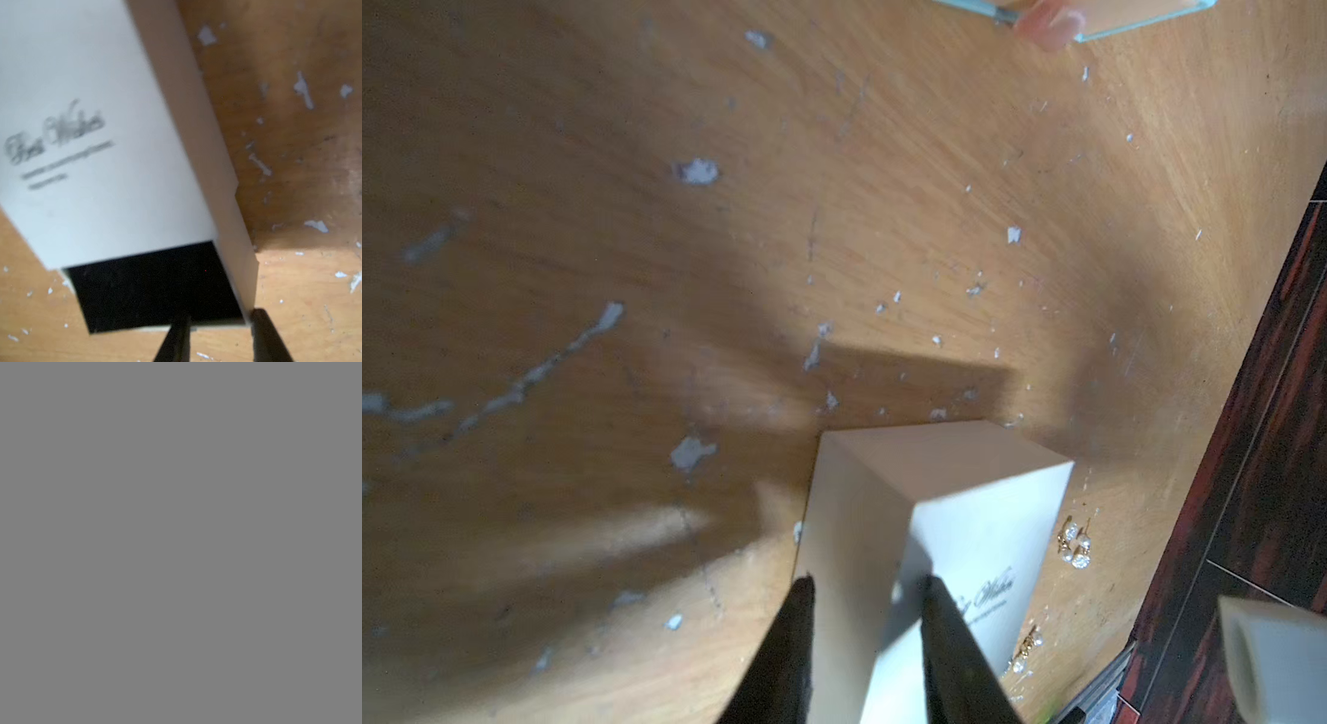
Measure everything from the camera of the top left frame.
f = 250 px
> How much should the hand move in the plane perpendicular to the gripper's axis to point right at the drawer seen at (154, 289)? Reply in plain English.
Adjust 2.7 centimeters left and 1.2 centimeters up.
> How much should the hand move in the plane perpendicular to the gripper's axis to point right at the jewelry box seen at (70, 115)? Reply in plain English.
Adjust 4.2 centimeters left and 7.3 centimeters up.
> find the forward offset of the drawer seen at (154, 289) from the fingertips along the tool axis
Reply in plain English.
0.5 centimeters from the fingertips.
